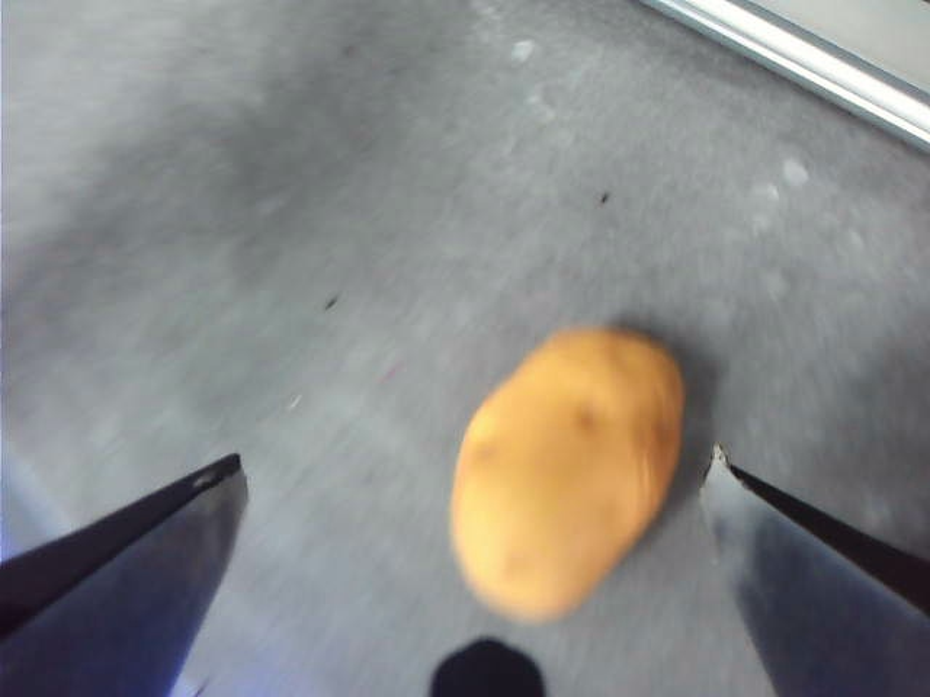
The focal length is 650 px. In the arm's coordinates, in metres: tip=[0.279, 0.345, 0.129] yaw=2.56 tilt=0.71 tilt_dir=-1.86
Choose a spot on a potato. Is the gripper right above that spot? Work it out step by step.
Potato: at (567, 468)
Where the gripper would land: (521, 495)
Error right in the picture: about 0.014 m
Error up in the picture: about 0.007 m
Picture right, in the arm's axes = (cos(yaw), sin(yaw)) = (cos(2.56), sin(2.56)) = (-0.836, 0.549)
Picture up, in the arm's axes = (-sin(yaw), cos(yaw)) = (-0.549, -0.836)
Move = error right * picture right + error up * picture up = 0.014 * (-0.836, 0.549) + 0.007 * (-0.549, -0.836) = (-0.016, 0.002) m
Target = tip + move = (0.279, 0.345) + (-0.016, 0.002) = (0.263, 0.347) m
Length of the move = sqrt((-0.016)^2 + 0.002^2) = 0.016 m
Lined up (within 0.02 m)? 0.016 < 0.02, so yes
